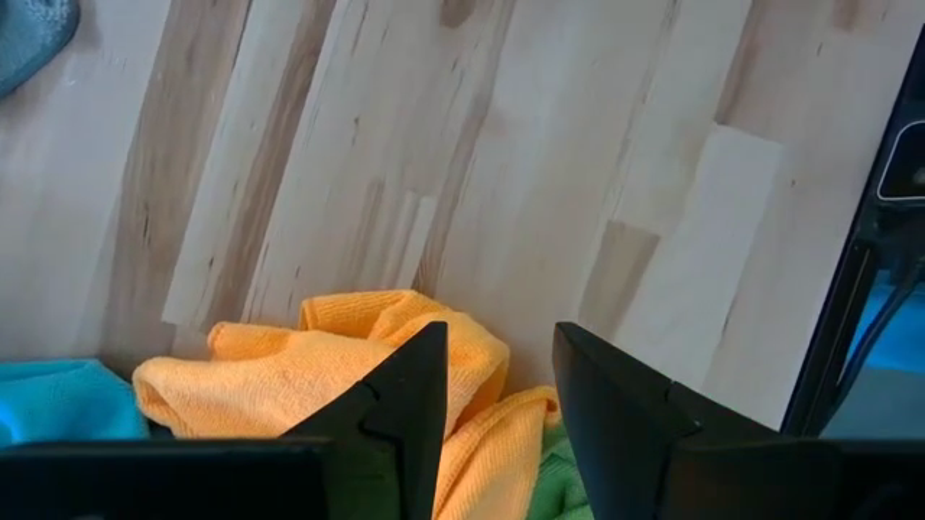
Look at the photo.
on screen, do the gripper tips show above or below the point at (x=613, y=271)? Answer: below
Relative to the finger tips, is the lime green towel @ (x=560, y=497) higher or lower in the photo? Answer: lower
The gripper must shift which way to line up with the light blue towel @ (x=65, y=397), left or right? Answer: left
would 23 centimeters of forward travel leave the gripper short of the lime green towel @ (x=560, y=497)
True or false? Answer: false
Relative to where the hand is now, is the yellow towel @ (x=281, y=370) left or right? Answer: left
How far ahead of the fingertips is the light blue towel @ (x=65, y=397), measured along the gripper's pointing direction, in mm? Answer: about 106 millimeters
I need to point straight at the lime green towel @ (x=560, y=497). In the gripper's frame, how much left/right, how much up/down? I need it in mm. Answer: right by 41 millimeters; down by 150 millimeters
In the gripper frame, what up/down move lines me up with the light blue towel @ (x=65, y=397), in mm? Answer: down by 93 millimeters
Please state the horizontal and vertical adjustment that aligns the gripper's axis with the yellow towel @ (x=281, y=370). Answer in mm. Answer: left by 94 millimeters; down by 62 millimeters
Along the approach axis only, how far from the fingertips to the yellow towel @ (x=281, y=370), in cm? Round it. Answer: about 9 centimeters
